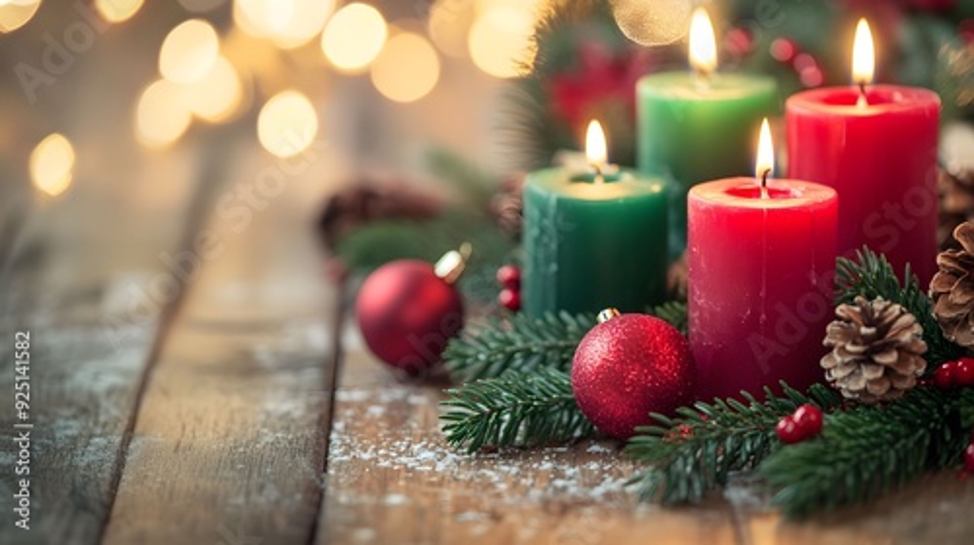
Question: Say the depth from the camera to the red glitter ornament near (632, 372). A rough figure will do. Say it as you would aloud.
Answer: One hundred nine centimetres.

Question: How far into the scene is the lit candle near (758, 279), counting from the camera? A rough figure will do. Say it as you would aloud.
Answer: One hundred nine centimetres.

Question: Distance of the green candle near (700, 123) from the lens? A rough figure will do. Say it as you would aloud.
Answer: One hundred twenty-three centimetres.

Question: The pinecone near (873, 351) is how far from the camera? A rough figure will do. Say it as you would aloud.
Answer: One hundred six centimetres.

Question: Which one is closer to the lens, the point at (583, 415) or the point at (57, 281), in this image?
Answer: The point at (583, 415).

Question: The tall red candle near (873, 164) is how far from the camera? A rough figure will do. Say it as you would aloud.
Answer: One hundred fourteen centimetres.

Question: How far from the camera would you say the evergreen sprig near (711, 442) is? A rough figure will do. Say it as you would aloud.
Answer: One hundred six centimetres.

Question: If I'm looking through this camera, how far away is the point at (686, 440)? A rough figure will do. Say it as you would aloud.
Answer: One hundred six centimetres.

